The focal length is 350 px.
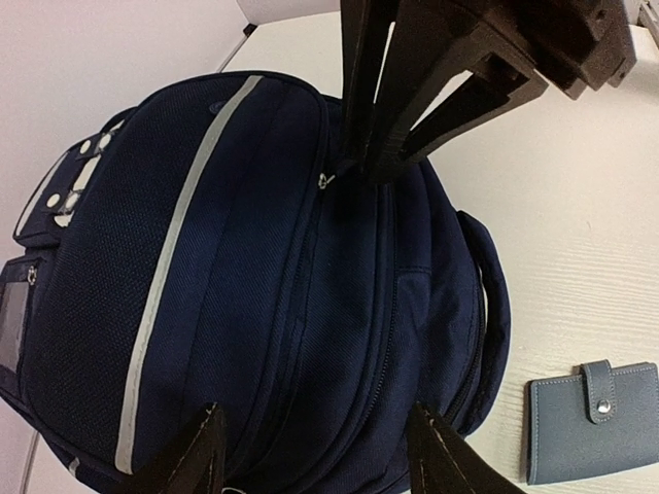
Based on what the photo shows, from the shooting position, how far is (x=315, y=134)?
16.9 centimetres

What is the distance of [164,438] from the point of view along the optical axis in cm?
11.2

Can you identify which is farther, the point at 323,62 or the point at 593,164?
the point at 323,62

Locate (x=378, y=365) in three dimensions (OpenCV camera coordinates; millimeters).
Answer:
(24, 51, 137)

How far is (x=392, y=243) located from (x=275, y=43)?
1.759ft

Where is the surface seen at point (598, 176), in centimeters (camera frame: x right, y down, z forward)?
(25.8, -6.0, 25.1)

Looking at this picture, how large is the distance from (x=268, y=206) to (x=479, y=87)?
3.88 inches

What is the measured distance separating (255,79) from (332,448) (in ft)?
0.640

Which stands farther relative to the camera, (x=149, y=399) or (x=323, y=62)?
(x=323, y=62)

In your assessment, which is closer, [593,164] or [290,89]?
[290,89]

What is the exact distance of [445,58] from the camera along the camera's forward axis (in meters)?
0.074

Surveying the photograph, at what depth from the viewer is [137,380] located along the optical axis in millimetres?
119

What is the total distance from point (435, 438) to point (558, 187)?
0.284 m

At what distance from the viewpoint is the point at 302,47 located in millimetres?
512

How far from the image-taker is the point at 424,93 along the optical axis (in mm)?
88

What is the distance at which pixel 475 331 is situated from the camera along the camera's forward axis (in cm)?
16.1

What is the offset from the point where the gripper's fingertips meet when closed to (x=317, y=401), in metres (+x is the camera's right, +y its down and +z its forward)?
(-0.002, 0.012, 0.036)

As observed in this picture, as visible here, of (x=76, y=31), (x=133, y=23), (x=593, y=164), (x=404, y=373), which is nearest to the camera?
(x=404, y=373)

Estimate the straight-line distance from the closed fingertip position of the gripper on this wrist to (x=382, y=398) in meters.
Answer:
0.051

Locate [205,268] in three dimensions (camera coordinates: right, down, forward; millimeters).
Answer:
(-47, 11, 137)

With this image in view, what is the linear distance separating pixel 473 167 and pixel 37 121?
1.740 ft

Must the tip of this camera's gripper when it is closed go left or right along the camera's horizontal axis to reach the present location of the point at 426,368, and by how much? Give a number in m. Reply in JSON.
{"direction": "right", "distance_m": 0.050}

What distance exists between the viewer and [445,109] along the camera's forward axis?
0.123 meters

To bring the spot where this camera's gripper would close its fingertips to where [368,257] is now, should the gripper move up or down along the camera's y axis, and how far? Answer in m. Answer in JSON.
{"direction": "up", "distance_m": 0.044}

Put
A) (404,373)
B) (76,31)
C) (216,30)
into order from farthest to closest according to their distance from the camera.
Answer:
(216,30)
(76,31)
(404,373)

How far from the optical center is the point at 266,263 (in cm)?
13.7

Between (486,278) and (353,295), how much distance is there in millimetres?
94
